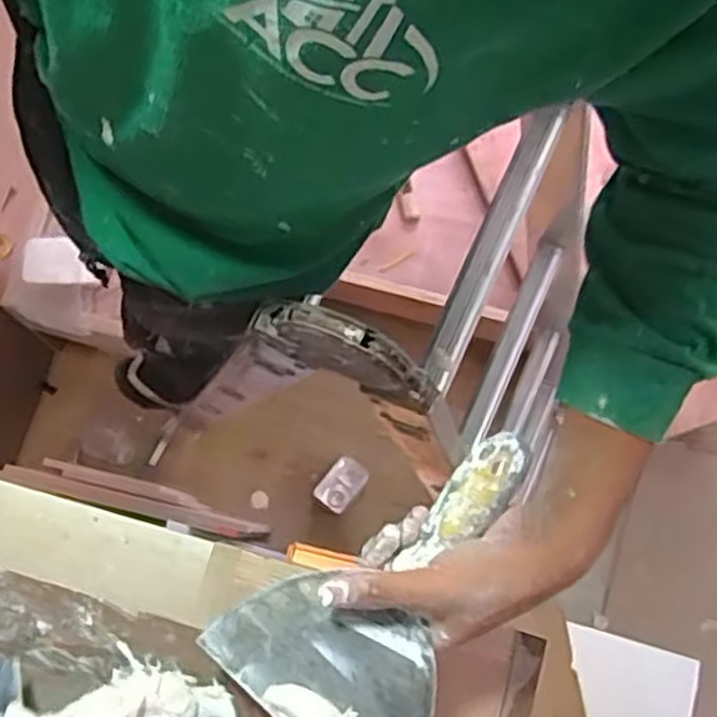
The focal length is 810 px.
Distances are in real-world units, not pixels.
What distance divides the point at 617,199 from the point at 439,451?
0.345 m

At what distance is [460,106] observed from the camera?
325 millimetres

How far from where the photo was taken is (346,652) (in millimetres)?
473

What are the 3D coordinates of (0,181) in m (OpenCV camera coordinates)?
(-0.890, -0.437, 1.982)

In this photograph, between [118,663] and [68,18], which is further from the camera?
[118,663]

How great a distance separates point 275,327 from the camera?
0.579 meters

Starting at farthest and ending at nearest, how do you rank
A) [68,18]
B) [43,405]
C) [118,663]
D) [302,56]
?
[43,405] → [118,663] → [68,18] → [302,56]

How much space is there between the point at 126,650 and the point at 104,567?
0.062 m

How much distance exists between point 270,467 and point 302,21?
89.39 inches

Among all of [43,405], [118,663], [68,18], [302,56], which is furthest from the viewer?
[43,405]

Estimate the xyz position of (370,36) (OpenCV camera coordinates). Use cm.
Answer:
(0.3, -10.8, 27.8)

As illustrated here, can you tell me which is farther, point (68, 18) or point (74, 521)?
point (74, 521)

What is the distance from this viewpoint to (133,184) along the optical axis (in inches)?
20.91

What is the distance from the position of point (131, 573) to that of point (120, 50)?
0.356 meters

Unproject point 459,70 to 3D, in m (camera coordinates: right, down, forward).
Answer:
(0.035, -0.101, 0.293)

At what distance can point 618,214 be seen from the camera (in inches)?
18.37

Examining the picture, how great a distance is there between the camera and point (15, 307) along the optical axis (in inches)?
85.15

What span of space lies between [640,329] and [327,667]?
0.853 feet

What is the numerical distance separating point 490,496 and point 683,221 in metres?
0.181

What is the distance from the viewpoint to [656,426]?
448 millimetres

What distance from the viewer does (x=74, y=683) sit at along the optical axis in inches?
20.69

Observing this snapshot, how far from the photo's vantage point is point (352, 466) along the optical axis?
2303 mm

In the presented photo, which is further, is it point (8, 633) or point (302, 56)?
point (8, 633)
